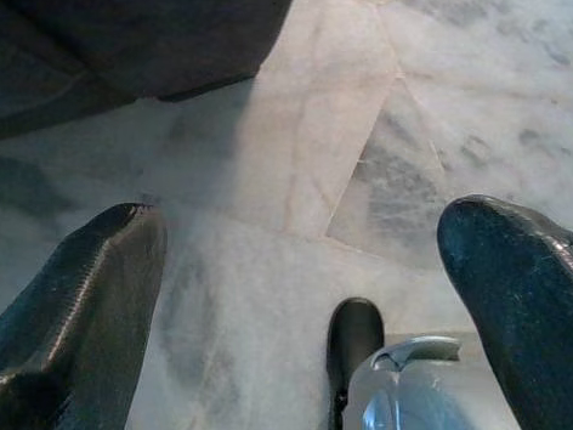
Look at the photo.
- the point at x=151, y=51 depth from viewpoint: 437 mm
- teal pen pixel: Not in this picture
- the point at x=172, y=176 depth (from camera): 666 mm
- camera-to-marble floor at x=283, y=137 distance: 663 mm
